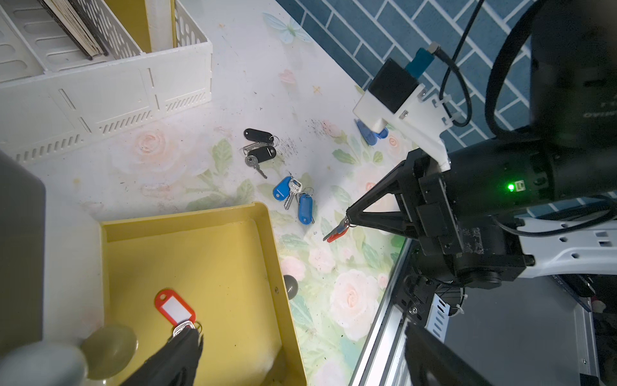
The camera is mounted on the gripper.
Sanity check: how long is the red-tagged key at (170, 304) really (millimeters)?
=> 42 millimeters.
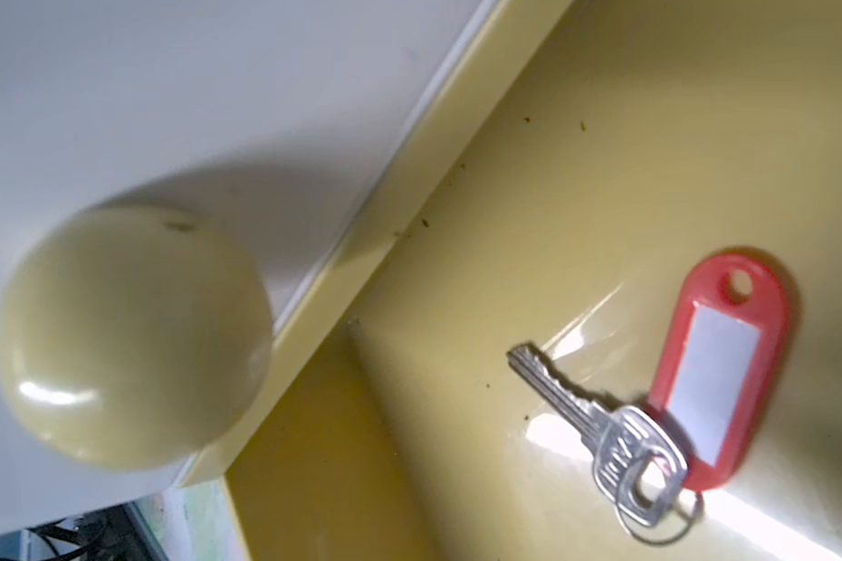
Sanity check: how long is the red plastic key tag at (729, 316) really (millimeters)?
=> 43 millimeters.
